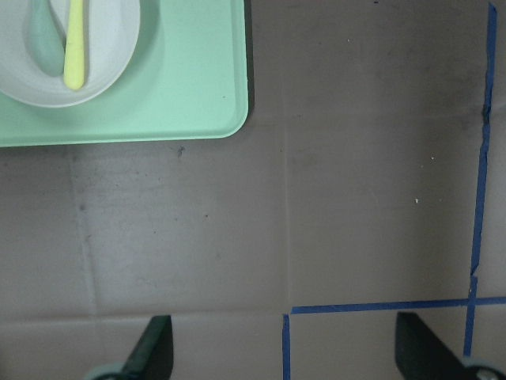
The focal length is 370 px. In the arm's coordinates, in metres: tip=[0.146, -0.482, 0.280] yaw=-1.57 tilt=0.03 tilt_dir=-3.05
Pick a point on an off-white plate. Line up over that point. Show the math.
Off-white plate: pixel (113, 20)
Where the gripper would land: (265, 207)
Offset right in the picture: about -0.160 m
Offset up in the picture: about 0.211 m
Picture right, in the arm's axes = (cos(yaw), sin(yaw)) = (cos(-1.57), sin(-1.57)) = (0.001, -1.000)
Picture up, in the arm's axes = (-sin(yaw), cos(yaw)) = (1.000, 0.001)
Move = offset right * picture right + offset up * picture up = -0.160 * (0.001, -1.000) + 0.211 * (1.000, 0.001) = (0.211, 0.160) m
Goal = tip + move = (0.146, -0.482) + (0.211, 0.160) = (0.357, -0.322) m
Distance to move = sqrt(0.211^2 + 0.160^2) = 0.265 m
Lined up to begin with (within 0.02 m)? 0.265 >= 0.02, so no
